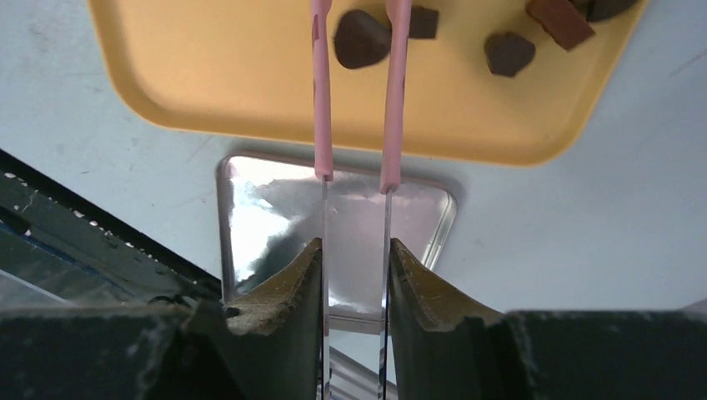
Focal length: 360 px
Can you tell me which way the gripper should slide sideways to line up with the yellow tray @ [208, 67]?
Left.
If the goal is clearance from the metal lid @ [266, 217], is the correct sideways move for the gripper right or left?
Right.
The yellow tray @ [208, 67] remains still. In the picture, must the metal lid @ [266, 217] travel down or up to get to it?
Up.
